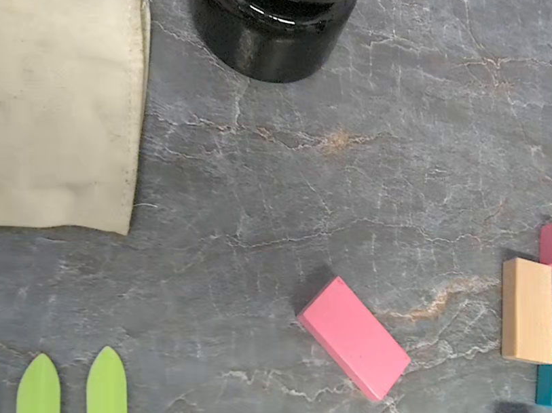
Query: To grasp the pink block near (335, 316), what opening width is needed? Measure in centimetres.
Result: ~3.0cm.
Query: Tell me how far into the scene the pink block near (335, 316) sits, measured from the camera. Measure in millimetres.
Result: ~241mm.
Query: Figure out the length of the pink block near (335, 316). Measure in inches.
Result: ~2.4in.
